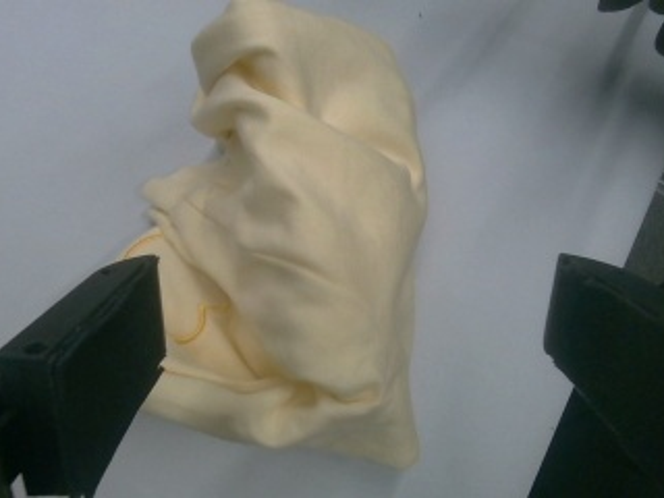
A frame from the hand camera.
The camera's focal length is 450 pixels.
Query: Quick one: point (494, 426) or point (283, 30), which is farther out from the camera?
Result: Point (494, 426)
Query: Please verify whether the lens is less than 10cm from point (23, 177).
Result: Nope
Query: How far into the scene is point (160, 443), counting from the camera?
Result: 20.4cm
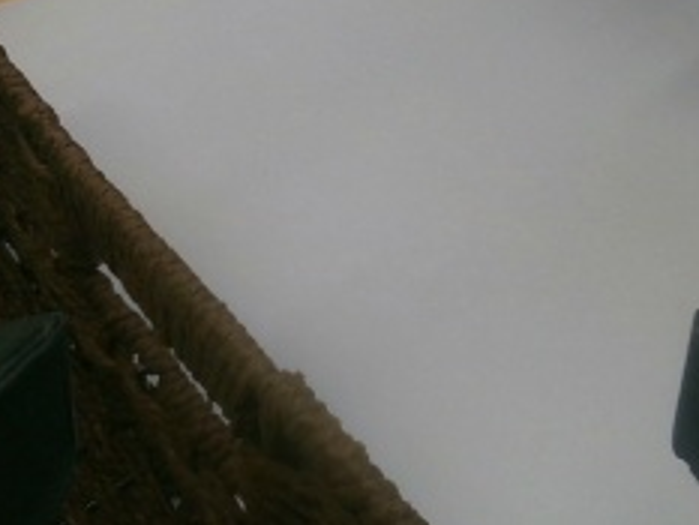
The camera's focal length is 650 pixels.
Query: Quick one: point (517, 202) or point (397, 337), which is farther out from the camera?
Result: Point (517, 202)
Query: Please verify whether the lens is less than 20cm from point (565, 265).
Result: Nope
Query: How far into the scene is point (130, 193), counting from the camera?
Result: 29.3cm
